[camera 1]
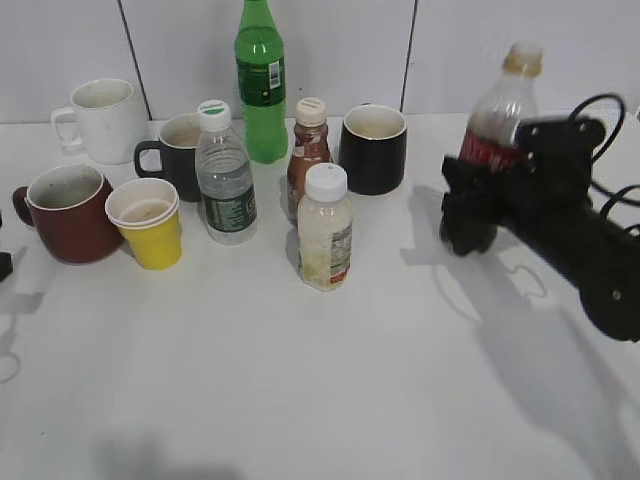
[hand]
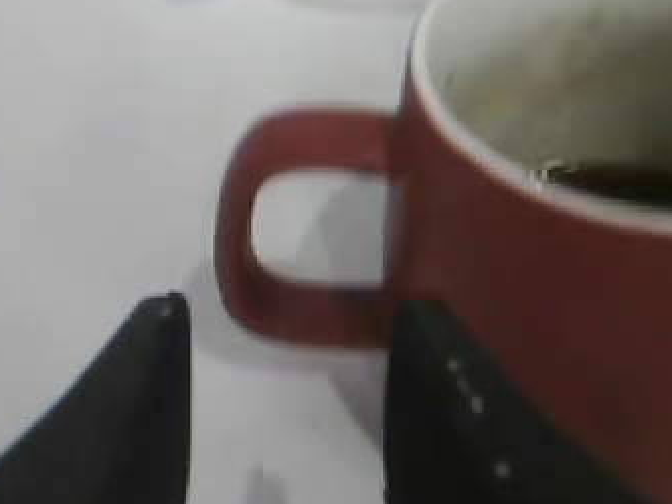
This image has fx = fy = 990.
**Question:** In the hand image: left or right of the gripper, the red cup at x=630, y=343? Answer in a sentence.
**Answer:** With respect to the fingers, the red cup at x=630, y=343 is located on the right.

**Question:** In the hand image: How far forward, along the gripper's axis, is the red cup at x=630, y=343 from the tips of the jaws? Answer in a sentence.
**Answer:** In the gripper's forward direction, the gap from the tips to the red cup at x=630, y=343 measures 1.5 cm.

